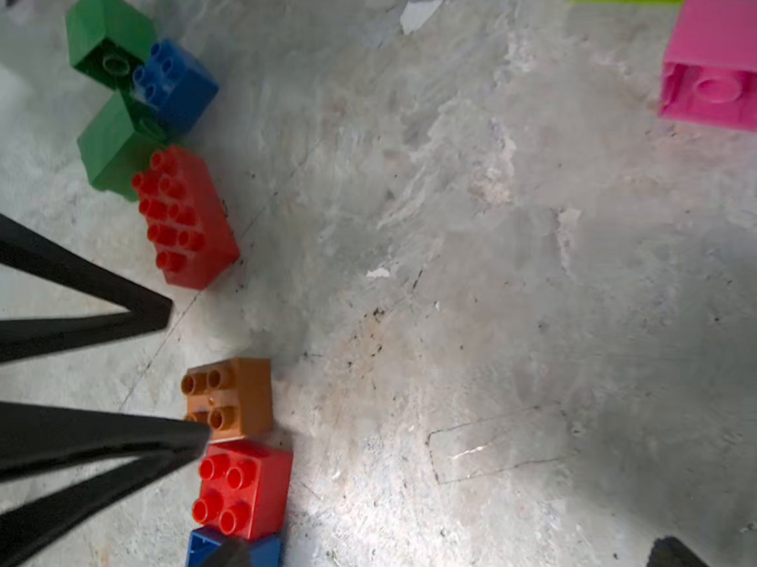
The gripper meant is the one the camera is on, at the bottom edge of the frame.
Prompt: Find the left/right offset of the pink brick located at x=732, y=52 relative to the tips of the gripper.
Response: 8.2 centimeters right or so.

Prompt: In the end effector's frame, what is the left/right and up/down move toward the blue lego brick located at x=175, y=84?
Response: Move 14.3 centimeters left and 8.4 centimeters up to align with the blue lego brick located at x=175, y=84.

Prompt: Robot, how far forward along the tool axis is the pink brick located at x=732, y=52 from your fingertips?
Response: Looks like 8.2 centimeters.

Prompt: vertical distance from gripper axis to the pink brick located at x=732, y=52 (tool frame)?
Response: Nudge it 9.3 centimeters up.

